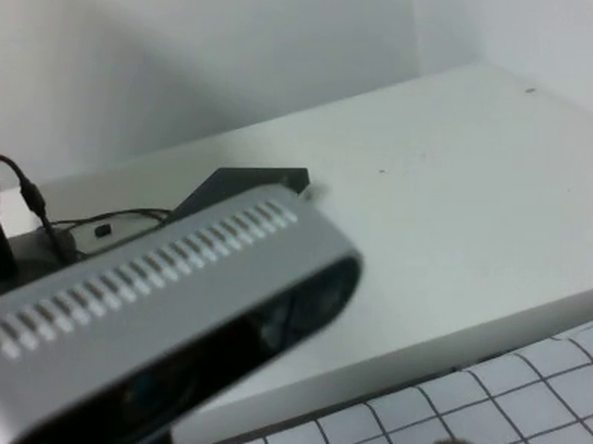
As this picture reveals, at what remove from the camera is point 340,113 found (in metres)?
1.16

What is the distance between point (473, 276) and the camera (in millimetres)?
760

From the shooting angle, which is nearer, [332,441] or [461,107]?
[332,441]

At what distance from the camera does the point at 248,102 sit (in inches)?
51.73

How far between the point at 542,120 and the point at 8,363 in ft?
3.02

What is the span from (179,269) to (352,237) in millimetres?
679

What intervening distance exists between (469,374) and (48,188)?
653 millimetres

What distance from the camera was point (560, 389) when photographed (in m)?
0.61

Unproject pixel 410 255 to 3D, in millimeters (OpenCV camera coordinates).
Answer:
(102, 30, 812)

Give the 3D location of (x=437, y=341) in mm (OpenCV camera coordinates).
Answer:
(109, 92, 698)

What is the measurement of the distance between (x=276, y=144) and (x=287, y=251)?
91.3 centimetres

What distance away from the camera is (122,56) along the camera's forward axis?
4.036 feet

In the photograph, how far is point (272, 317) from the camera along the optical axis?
0.19 metres

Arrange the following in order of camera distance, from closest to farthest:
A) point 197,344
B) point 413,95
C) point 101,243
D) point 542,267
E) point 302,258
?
point 197,344, point 302,258, point 542,267, point 101,243, point 413,95

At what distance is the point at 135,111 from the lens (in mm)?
1266

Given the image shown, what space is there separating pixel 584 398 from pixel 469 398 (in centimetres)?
7.4

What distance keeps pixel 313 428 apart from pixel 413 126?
53.6cm

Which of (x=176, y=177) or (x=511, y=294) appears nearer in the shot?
(x=511, y=294)

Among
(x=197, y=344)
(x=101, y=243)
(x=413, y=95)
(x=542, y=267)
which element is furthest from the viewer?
(x=413, y=95)

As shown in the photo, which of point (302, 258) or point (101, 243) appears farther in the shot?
point (101, 243)

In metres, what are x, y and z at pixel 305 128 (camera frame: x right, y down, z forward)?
(0.011, -0.117, 1.134)

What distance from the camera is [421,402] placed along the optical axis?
62.2cm

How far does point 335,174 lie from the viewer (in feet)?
3.26
